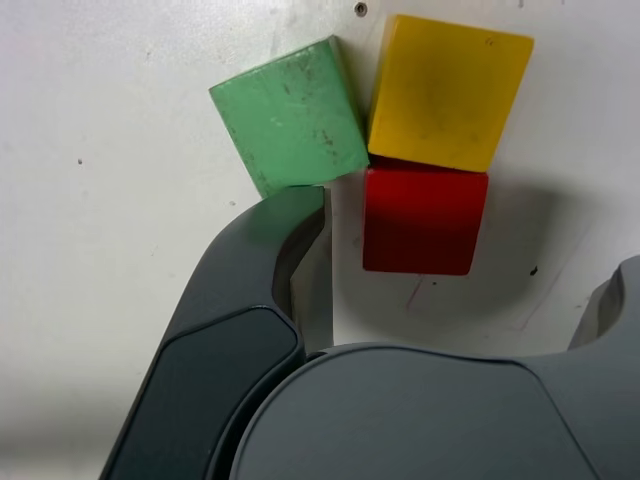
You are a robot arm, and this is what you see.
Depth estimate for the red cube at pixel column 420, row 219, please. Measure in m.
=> 0.14 meters
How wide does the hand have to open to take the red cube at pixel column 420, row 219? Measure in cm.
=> 4 centimeters
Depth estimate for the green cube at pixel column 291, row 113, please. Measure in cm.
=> 12 centimeters
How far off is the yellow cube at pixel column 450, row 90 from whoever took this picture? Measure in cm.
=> 12 centimeters
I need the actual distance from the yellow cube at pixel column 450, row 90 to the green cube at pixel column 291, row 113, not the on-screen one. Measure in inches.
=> 2 inches
